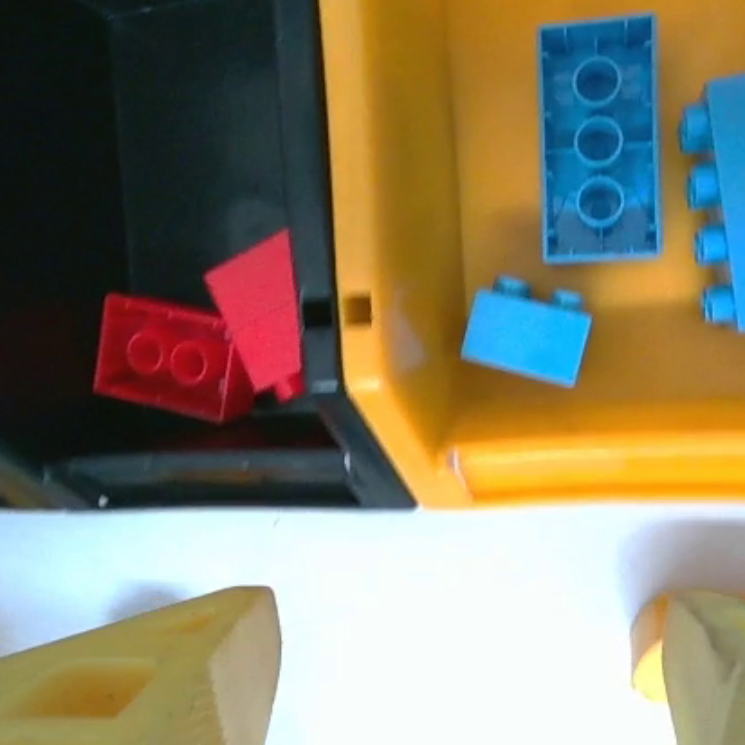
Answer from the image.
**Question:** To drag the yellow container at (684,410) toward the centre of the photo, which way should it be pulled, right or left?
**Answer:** left

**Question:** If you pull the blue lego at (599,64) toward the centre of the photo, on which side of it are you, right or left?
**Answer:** left

